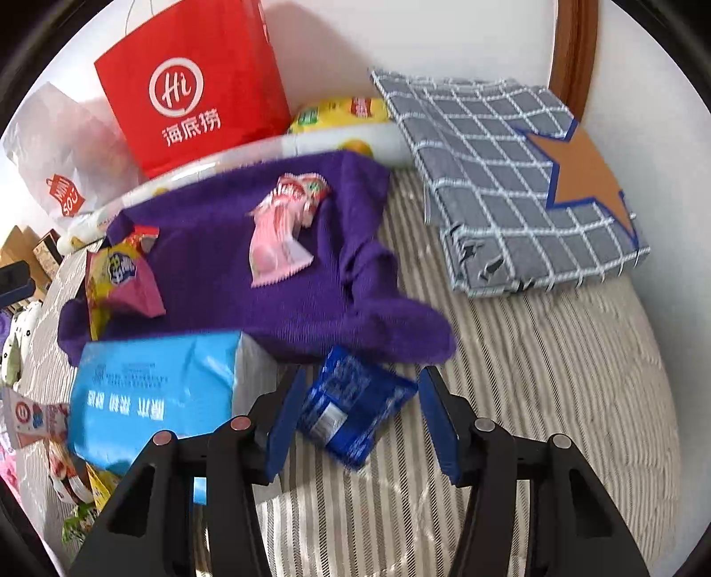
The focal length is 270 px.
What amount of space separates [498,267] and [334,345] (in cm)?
11.5

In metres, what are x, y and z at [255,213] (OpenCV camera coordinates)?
(-0.098, -0.082, 0.233)

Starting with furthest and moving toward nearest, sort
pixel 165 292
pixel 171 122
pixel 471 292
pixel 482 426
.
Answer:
pixel 171 122
pixel 165 292
pixel 471 292
pixel 482 426

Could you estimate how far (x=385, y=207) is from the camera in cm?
24.9

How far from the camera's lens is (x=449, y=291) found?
7.67 inches

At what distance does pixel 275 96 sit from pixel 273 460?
37.8cm

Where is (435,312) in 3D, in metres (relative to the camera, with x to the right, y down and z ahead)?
(0.047, 0.007, 0.166)

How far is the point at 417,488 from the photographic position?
0.410 ft

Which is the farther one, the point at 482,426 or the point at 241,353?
the point at 241,353

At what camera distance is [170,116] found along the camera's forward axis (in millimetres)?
223

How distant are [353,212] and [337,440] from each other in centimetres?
15.3

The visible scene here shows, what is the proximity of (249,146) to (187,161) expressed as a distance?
0.400ft

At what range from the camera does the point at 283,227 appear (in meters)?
0.194

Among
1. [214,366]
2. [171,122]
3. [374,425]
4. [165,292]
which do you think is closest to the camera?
[214,366]

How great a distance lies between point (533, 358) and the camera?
0.160 metres

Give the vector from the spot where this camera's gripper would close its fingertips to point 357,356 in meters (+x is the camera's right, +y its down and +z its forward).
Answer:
(-0.003, -0.006, 0.019)

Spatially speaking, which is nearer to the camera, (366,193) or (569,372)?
(569,372)

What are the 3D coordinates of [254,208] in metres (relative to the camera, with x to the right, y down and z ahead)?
(-0.107, -0.094, 0.251)

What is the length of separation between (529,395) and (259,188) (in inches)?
12.15

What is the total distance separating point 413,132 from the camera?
196 mm

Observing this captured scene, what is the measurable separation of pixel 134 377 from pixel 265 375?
79 millimetres

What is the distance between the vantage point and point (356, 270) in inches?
6.38

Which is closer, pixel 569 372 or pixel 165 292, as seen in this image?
pixel 569 372

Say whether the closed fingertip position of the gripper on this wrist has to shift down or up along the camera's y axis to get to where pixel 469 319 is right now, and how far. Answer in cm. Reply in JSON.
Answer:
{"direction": "up", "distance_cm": 2.4}

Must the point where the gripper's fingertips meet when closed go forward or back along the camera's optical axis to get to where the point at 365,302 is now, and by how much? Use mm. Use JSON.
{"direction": "forward", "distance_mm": 20}

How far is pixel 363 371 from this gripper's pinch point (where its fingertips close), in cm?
1.2

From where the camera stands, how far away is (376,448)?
5.52 inches
